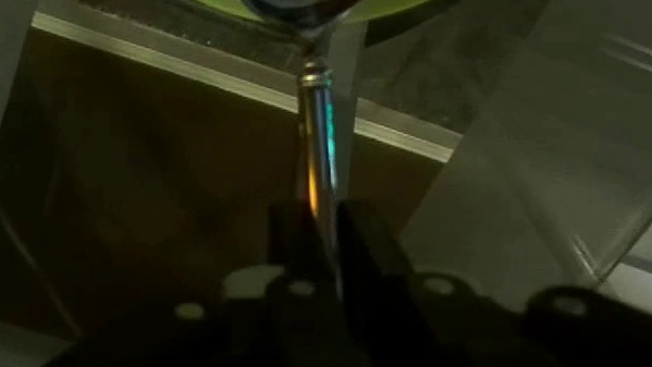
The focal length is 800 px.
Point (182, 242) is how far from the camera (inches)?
That's 28.1 inches.
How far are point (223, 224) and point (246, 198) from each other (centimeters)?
I'd say 5.9 centimeters.
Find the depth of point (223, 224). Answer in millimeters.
It's 765 millimeters away.
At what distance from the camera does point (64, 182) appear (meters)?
It's 0.701 meters away.
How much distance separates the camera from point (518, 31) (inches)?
Point (518, 31) sits about 12.9 inches away.
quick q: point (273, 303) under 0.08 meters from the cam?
No.
